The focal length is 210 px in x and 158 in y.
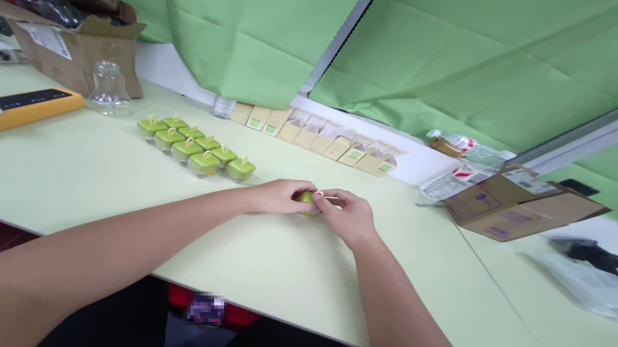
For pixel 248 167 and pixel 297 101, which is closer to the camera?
pixel 248 167

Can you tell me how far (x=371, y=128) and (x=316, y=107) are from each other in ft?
0.610

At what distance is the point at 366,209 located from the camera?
1.096 feet

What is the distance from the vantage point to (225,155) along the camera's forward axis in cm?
36.8

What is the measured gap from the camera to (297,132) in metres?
0.634

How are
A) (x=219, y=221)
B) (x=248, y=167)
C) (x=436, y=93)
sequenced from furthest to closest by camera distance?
1. (x=436, y=93)
2. (x=248, y=167)
3. (x=219, y=221)

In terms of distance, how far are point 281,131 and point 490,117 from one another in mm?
603

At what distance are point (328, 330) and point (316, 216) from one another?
211 millimetres

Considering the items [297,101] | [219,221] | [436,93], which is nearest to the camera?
[219,221]

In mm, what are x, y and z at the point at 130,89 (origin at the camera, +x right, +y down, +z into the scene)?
(-414, -265, 431)

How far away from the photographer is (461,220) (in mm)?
679

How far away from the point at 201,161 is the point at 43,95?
0.325 metres

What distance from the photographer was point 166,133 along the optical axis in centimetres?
33.9

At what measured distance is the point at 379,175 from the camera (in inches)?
28.47

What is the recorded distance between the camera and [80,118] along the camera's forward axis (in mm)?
318

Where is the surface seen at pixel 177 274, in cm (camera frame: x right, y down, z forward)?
(-14.5, 15.1, 19.5)

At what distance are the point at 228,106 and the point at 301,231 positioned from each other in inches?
19.20

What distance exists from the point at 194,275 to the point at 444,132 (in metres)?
0.861

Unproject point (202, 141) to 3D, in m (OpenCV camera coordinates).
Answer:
(-0.204, -0.082, 0.376)

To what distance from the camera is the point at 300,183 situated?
35.0 centimetres

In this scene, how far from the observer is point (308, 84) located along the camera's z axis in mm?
656

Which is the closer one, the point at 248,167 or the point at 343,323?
the point at 343,323
